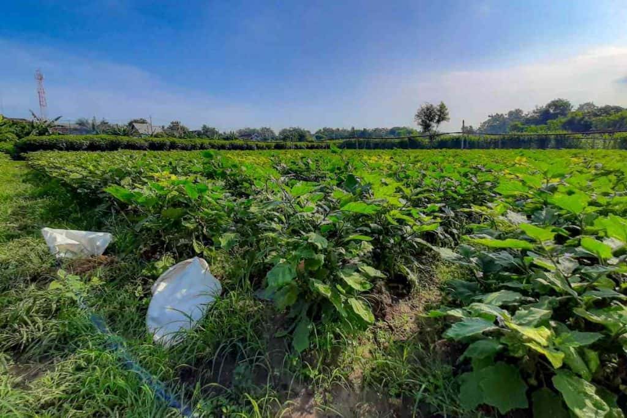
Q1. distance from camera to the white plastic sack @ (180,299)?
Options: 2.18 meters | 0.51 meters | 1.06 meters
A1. 2.18 meters

